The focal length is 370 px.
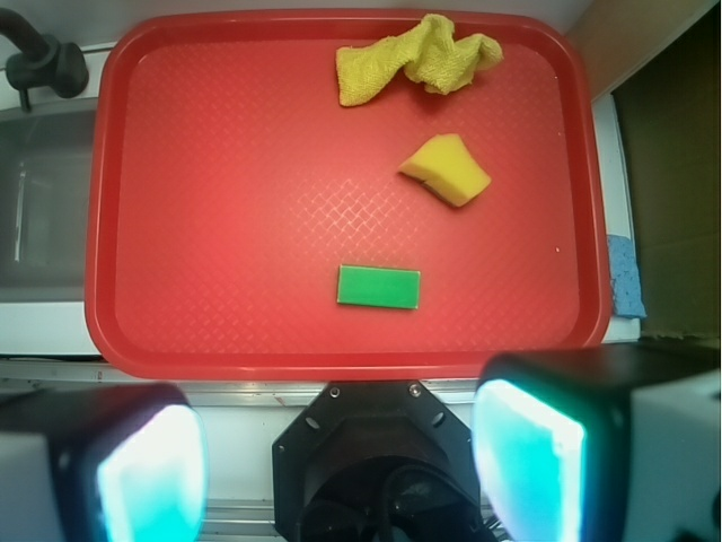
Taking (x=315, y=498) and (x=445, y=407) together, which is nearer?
(x=315, y=498)

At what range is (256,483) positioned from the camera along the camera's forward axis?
0.284 meters

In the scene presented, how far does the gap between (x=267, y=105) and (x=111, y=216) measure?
15.7cm

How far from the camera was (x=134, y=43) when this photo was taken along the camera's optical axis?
30.2cm

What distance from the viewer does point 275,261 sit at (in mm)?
296

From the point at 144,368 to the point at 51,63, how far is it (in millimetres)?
261

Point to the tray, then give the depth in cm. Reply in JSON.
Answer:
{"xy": [203, 226], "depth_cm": 29.8}

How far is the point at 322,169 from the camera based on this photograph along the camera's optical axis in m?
0.304

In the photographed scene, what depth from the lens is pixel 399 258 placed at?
0.979ft

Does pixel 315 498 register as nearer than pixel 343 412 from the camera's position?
Yes

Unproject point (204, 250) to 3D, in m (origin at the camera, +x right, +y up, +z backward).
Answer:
(-0.111, 0.021, -0.296)

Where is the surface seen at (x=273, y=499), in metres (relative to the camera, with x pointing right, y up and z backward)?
(-0.050, -0.160, -0.259)

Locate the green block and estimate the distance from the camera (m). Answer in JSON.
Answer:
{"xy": [379, 287], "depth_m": 0.283}

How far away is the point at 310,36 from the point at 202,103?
11.0 centimetres

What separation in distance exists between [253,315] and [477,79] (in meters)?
0.276

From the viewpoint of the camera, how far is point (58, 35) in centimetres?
30.4

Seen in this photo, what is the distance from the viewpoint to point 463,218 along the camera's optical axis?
0.302m

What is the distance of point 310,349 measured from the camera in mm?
291
